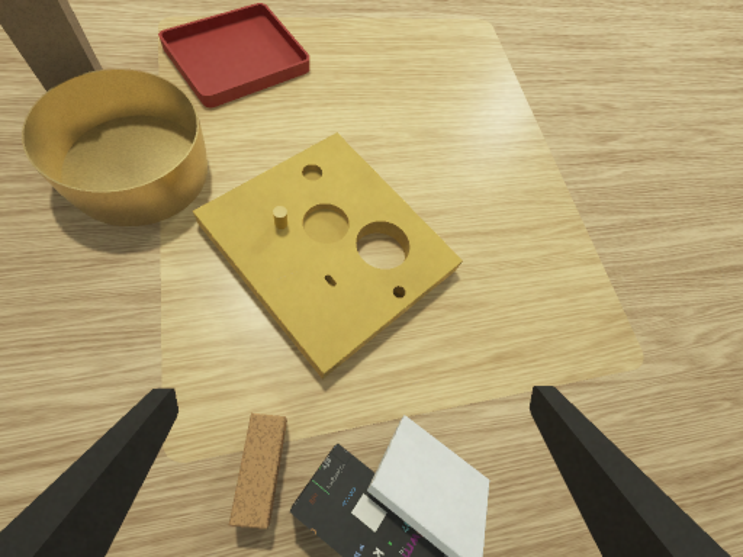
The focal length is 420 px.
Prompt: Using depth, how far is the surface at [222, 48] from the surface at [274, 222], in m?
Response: ~0.22 meters

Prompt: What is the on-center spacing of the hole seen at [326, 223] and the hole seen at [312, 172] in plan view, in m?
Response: ~0.05 meters

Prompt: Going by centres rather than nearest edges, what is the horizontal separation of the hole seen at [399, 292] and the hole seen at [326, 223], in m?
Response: ~0.08 meters

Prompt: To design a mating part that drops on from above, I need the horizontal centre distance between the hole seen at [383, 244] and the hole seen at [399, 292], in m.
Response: ~0.04 meters

